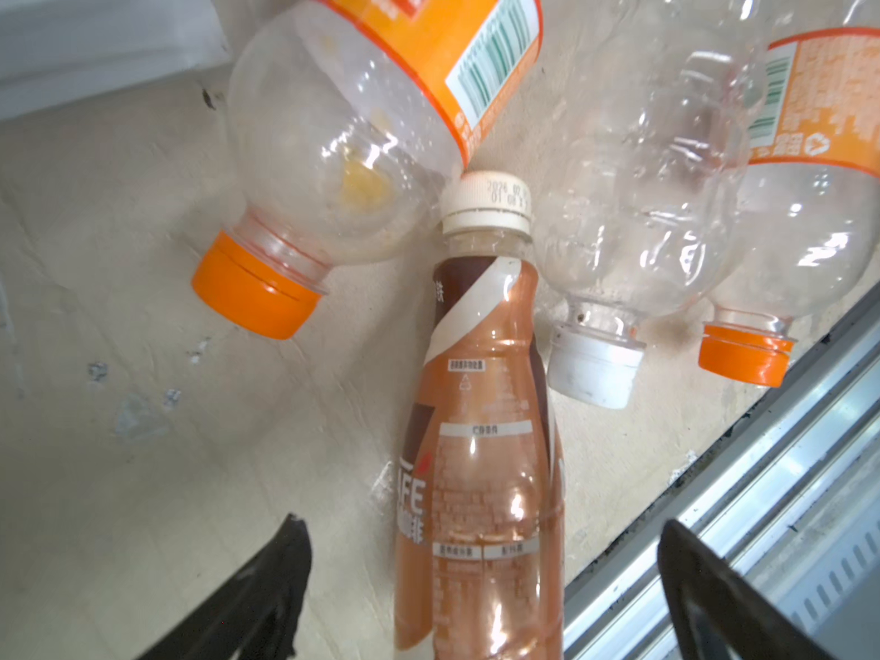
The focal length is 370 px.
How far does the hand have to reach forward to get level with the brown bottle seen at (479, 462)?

Around 1.8 centimetres

